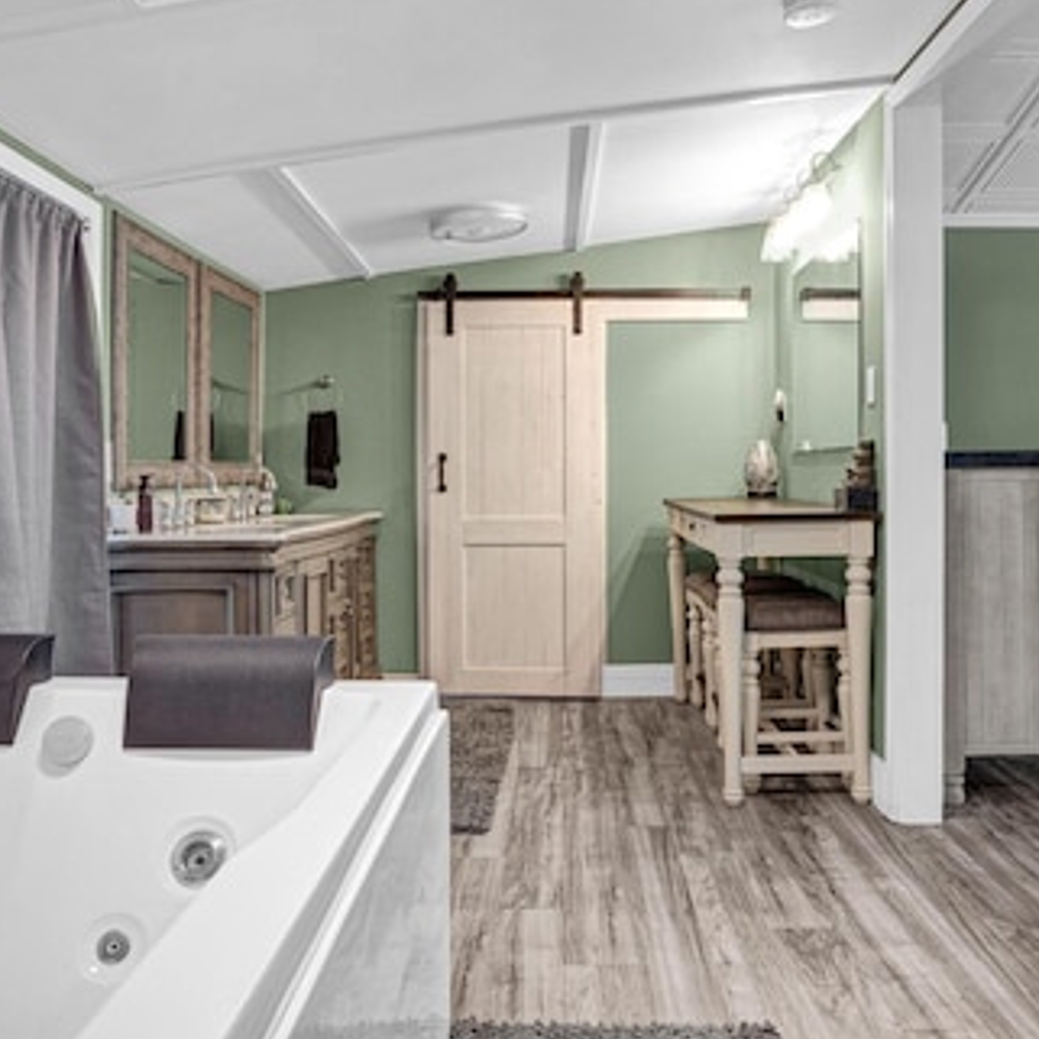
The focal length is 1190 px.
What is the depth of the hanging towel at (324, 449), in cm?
534.8
